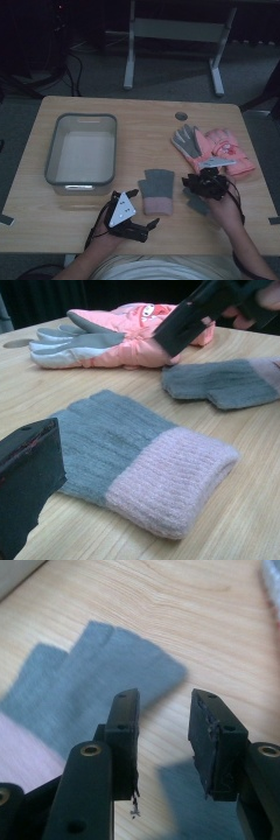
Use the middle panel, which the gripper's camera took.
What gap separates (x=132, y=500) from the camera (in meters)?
0.14

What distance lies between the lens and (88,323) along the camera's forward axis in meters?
0.34

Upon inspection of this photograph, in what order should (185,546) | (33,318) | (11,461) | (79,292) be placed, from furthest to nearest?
(33,318) → (79,292) → (185,546) → (11,461)

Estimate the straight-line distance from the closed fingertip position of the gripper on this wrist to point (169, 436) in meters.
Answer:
0.07

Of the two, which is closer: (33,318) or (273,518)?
(273,518)

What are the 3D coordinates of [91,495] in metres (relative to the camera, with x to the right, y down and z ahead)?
(-0.029, 0.046, 0.157)

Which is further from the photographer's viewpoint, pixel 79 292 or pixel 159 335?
pixel 79 292

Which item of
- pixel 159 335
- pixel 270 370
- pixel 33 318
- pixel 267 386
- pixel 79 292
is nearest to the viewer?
pixel 159 335

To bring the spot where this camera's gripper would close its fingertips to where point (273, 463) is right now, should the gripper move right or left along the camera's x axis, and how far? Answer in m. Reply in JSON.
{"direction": "right", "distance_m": 0.077}

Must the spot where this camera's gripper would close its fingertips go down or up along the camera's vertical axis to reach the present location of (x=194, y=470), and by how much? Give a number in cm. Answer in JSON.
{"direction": "down", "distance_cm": 2.3}

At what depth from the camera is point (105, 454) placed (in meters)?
0.18

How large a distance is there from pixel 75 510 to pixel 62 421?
8.6 cm

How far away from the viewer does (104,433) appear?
0.20 m

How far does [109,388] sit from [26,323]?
1540mm

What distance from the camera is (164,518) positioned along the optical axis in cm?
13.1

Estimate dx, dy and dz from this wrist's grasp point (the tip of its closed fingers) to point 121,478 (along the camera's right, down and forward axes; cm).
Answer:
(-3.0, 2.9, 4.5)

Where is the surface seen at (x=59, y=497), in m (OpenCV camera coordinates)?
(-0.051, 0.050, 0.167)

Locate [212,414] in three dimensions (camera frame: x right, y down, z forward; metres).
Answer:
(0.068, -0.005, 0.230)

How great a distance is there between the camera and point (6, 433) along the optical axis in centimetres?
23.1

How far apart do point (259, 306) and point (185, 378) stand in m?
0.11

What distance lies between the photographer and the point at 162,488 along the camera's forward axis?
0.473 ft

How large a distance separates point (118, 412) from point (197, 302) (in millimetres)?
108

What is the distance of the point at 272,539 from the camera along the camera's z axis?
0.13 metres

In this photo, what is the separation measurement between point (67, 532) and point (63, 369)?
239mm

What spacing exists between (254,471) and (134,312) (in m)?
0.32

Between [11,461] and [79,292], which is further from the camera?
[79,292]

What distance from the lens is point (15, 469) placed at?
0.07 m
